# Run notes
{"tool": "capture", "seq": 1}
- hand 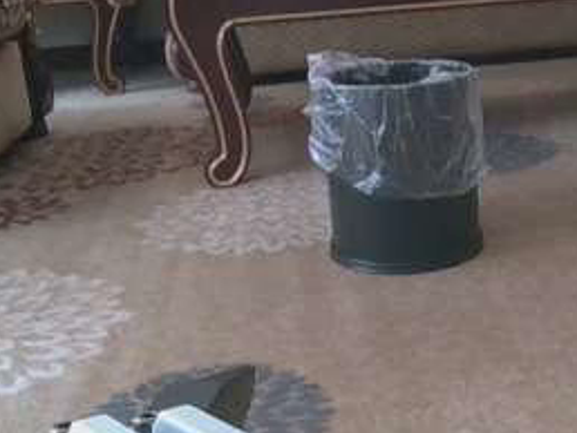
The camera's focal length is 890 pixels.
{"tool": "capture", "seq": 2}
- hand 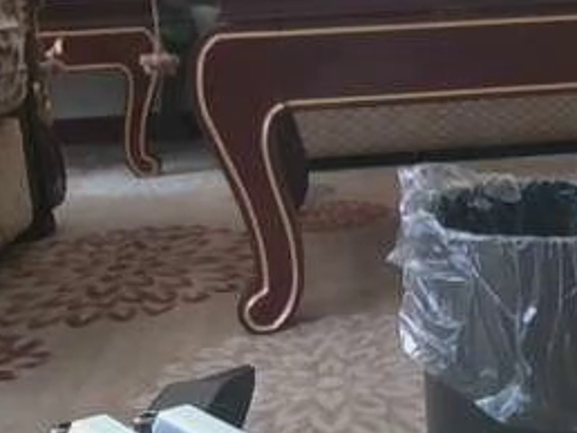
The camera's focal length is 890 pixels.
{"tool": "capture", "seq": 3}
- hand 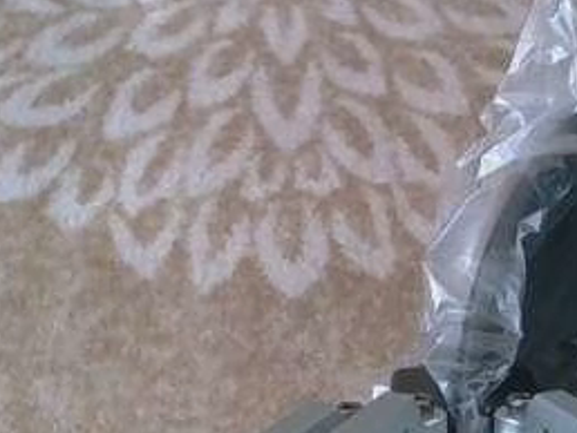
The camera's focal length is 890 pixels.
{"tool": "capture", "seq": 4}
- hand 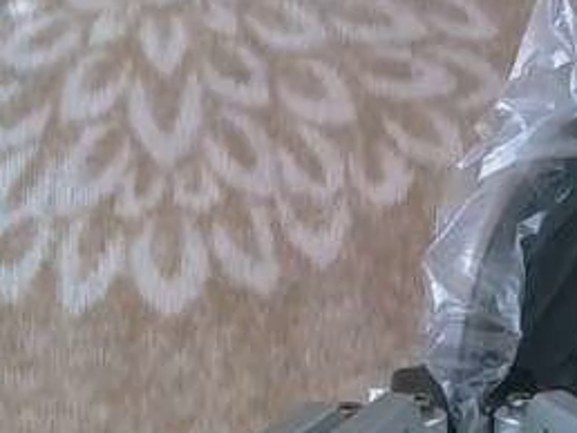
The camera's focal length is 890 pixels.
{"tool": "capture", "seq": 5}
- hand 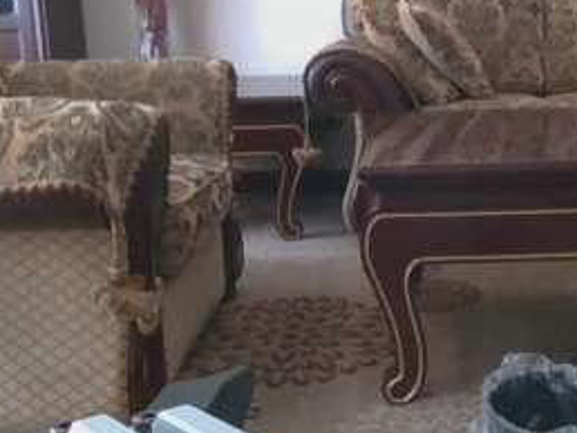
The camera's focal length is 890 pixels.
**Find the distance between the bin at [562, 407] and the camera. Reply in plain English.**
The range from the camera to the bin at [562, 407] is 51.2 in.

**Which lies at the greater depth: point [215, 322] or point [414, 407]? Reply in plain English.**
Looking at point [215, 322] and point [414, 407], the one further back is point [215, 322].

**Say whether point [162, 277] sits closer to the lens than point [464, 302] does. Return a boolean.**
True

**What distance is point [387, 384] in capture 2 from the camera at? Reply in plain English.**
Point [387, 384] in capture 2 has a depth from the camera of 40.0 in.

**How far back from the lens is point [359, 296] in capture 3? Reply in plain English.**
The scene depth at point [359, 296] in capture 3 is 19.5 in.

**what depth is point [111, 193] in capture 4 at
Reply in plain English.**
In camera coordinates, point [111, 193] in capture 4 has a depth of 20.1 in.

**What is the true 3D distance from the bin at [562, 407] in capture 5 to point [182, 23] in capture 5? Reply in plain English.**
The 3D distance between the bin at [562, 407] in capture 5 and point [182, 23] in capture 5 comes to 110.8 in.

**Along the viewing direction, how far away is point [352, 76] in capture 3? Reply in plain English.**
In camera coordinates, point [352, 76] in capture 3 has a depth of 21.6 in.

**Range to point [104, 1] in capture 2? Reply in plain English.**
The camera is separated from point [104, 1] in capture 2 by 92.1 in.

